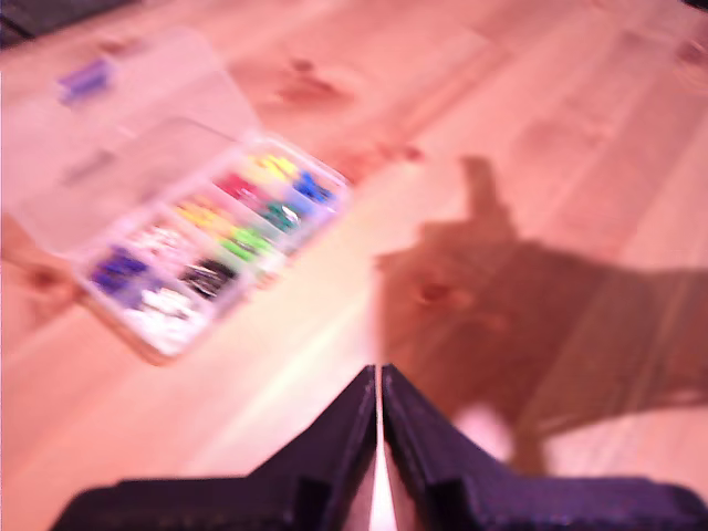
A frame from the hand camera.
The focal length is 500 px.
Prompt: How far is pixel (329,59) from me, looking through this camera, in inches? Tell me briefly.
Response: Looks like 14.1 inches.

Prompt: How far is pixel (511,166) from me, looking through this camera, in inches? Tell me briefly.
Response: Looks like 12.3 inches.

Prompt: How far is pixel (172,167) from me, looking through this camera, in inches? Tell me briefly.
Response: Looks like 11.1 inches.

